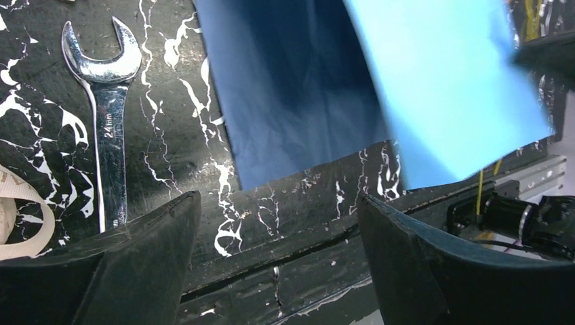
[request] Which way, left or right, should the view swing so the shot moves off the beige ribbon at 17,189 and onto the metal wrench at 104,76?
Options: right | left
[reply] right
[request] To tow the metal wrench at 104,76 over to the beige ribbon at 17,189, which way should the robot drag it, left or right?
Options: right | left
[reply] left
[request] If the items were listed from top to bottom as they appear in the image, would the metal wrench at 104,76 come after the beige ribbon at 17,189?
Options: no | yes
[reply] no
